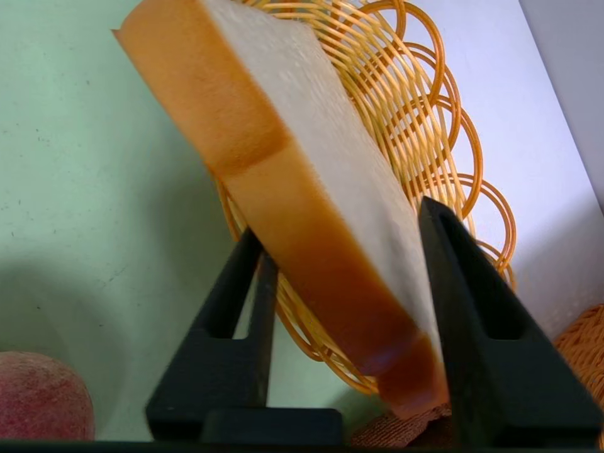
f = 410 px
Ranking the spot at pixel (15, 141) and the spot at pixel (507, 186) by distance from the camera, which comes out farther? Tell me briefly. The more distant is the spot at pixel (507, 186).
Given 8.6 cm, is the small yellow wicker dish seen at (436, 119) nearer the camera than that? no
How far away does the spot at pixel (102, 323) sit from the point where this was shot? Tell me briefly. 16.6 cm from the camera.
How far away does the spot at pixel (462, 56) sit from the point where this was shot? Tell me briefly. 26.1 cm or so.
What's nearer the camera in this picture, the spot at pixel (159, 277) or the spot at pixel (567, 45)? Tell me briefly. The spot at pixel (159, 277).
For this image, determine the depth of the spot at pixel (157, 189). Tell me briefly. 18.0 cm, roughly.
